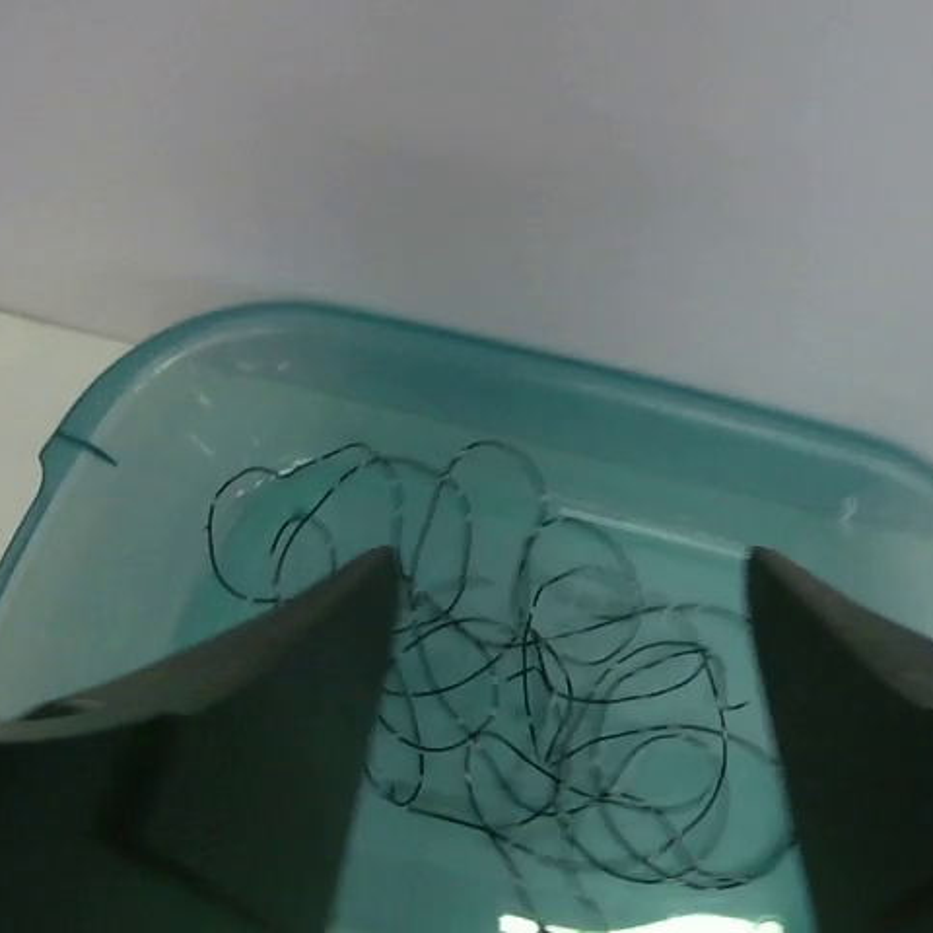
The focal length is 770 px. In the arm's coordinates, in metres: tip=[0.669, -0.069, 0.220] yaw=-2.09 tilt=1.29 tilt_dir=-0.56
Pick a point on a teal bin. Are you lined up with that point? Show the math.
Teal bin: at (570, 772)
Where the gripper would land if lowered straight down: (515, 696)
Error right in the picture ≈ 0.025 m
Error up in the picture ≈ -0.031 m
Picture right, in the arm's axes = (cos(yaw), sin(yaw)) = (cos(-2.09), sin(-2.09)) = (-0.496, -0.868)
Picture up, in the arm's axes = (-sin(yaw), cos(yaw)) = (0.868, -0.496)
Move = error right × picture right + error up × picture up = 0.025 × (-0.496, -0.868) + (-0.031) × (0.868, -0.496) = (-0.039, -0.006) m
Target = tip + move = (0.669, -0.069) + (-0.039, -0.006) = (0.630, -0.075) m
Distance to move = √((-0.039)² + (-0.006)²) = 0.039 m
Lined up (within 0.02 m)? 0.039 ≥ 0.02, so no
